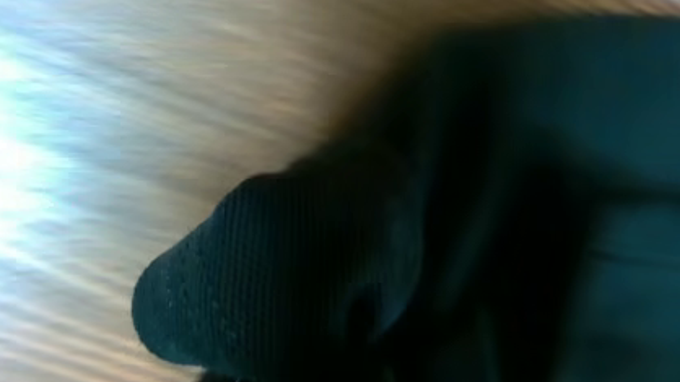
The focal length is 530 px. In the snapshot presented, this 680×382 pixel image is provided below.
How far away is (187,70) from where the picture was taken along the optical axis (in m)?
0.134

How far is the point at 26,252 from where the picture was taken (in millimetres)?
152

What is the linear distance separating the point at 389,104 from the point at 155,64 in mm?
63

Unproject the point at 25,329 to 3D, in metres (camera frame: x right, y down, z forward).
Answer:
(-0.099, 0.043, 0.166)

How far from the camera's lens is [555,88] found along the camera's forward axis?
0.484ft

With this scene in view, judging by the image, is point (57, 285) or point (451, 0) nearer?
point (451, 0)

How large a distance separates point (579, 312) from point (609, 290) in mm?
13

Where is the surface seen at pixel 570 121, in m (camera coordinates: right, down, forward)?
(0.067, -0.020, 0.153)

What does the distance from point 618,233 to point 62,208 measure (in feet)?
0.573

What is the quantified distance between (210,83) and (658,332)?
0.624 feet

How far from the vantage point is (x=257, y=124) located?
0.472 feet

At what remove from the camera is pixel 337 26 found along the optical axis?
0.440ft

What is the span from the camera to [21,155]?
0.138 m

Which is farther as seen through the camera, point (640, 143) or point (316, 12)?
point (640, 143)

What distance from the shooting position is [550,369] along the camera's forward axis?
0.201 metres

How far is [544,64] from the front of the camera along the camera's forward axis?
0.144 m

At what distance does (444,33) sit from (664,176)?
88 millimetres

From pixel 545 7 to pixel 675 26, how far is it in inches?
1.57

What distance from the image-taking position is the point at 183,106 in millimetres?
138

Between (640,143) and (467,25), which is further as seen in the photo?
(640,143)

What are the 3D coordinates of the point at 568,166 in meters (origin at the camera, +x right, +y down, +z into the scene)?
(0.069, -0.008, 0.161)
